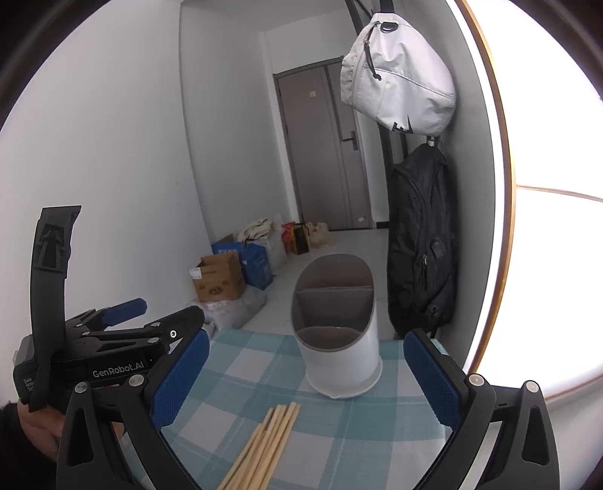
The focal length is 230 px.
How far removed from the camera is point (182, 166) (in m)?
1.157

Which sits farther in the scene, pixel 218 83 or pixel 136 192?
pixel 218 83

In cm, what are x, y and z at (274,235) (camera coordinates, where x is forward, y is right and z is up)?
(167.0, -25.4, 18.8)

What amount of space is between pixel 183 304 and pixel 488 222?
54.14 inches

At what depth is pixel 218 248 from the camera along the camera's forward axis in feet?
4.660

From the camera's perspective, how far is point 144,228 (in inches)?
37.36

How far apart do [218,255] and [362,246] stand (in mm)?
1216

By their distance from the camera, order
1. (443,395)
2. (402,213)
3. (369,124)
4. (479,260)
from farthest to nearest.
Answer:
(369,124) → (402,213) → (479,260) → (443,395)

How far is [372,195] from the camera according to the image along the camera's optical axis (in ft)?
7.623

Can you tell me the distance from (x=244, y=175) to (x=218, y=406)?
1.831 metres

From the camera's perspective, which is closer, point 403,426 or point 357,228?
point 403,426

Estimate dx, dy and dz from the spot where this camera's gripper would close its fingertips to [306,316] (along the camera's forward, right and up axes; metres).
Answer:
(0.184, -0.005, -0.039)

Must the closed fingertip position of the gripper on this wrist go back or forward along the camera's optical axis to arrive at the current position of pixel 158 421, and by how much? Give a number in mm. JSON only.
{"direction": "back", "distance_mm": 79}

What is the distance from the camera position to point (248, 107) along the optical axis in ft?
5.847

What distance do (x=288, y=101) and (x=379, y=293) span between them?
2.236 m

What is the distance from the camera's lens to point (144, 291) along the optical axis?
3.072ft

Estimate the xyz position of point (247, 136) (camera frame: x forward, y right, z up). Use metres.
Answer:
(1.816, -0.555, 1.109)

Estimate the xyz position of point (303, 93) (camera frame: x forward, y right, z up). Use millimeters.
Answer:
(2052, -66, 1819)

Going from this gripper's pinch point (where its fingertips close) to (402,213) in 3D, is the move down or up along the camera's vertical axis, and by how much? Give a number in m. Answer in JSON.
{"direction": "up", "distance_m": 0.130}

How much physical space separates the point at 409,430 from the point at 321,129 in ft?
8.367

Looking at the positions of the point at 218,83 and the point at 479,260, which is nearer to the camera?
the point at 479,260

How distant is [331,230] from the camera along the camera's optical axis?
2655mm

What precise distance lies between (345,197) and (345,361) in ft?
7.723

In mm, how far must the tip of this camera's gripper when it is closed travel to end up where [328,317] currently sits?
187

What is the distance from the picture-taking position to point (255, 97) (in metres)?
1.867

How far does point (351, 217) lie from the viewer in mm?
2511

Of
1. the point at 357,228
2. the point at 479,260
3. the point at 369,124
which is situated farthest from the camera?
the point at 357,228
